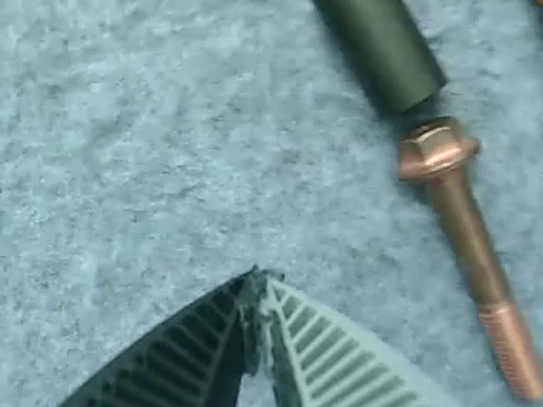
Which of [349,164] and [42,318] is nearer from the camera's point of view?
[349,164]

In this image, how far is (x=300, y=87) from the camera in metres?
0.16

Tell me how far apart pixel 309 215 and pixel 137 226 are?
46mm

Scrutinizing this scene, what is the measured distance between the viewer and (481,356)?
0.16 m

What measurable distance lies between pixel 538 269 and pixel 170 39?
107mm

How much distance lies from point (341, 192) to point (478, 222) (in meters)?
0.03

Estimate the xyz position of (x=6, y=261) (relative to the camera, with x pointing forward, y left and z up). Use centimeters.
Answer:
(17.8, 7.2, -1.6)

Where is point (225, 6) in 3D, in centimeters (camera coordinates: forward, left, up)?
(15.5, 1.1, 4.8)

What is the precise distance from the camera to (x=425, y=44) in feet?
0.46

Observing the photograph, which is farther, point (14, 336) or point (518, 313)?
point (14, 336)

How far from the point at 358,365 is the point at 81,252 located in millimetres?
98

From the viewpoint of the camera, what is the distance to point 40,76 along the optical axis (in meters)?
0.17

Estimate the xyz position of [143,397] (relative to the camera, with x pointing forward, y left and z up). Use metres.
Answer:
(0.094, 0.018, -0.028)

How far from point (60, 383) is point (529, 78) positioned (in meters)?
0.15

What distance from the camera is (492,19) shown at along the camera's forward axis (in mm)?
147

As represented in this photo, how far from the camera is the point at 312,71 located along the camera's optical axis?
155 millimetres

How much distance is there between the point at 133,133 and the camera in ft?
0.54

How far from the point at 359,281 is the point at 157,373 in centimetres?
7.6

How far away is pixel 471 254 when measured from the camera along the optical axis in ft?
0.49

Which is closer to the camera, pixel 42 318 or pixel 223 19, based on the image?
pixel 223 19

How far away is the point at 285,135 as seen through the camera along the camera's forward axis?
15.9 cm
